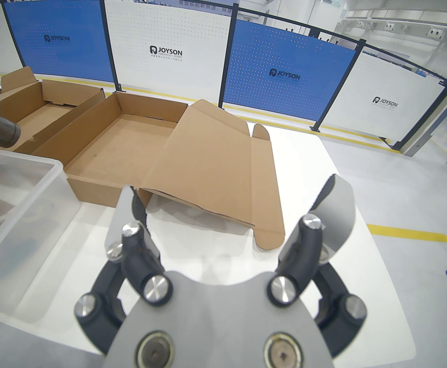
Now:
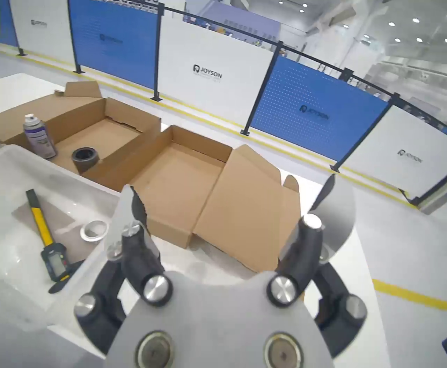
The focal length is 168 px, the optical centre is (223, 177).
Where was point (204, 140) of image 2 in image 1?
[156, 103]
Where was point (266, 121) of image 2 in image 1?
[238, 93]
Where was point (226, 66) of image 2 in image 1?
[184, 41]
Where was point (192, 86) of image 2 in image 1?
[154, 70]
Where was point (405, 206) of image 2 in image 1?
[388, 152]
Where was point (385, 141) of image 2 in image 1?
[358, 91]
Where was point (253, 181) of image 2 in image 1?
[214, 133]
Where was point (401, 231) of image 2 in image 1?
[388, 175]
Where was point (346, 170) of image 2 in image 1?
[326, 129]
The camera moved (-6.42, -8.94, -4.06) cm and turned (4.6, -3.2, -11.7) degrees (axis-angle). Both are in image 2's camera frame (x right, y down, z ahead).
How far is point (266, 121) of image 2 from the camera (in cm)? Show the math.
Same point in image 1: (238, 93)
Lens distortion: small
Corrected for the turn = (238, 93) rotated by (-4.6, 3.2, 11.7) degrees = (262, 114)
Shift in y = 114 - 121 = -7 px, too small to triangulate
Estimated depth ≈ 238.1 cm
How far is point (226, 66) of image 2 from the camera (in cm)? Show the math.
Same point in image 1: (184, 41)
Lens distortion: too large to triangulate
Estimated depth ≈ 207.8 cm
